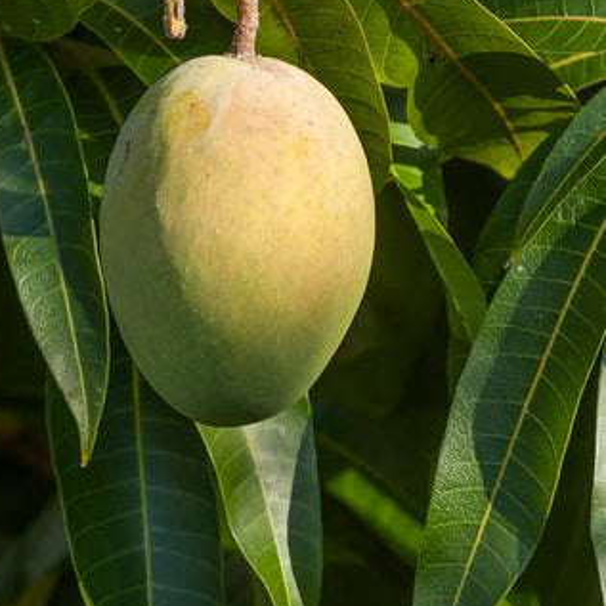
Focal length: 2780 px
[request] What is the depth separation between the unripe green mango located at (234, 236) and the sunlit leaf located at (276, 517), the farther of the two in metres? Digits only.
[reply] 0.162
[request] Is the mango leaf located at (48, 224) in excess of 0.5 m from the lens? Answer yes or no.
[reply] Yes.
[request] Say the depth of the spot at pixel (297, 257). (Unit: metres) Digits only.
[reply] 0.753
[request] Compare the spot at pixel (381, 312) with the spot at pixel (127, 427): which one is closer to the camera?
[reply] spot at pixel (127, 427)
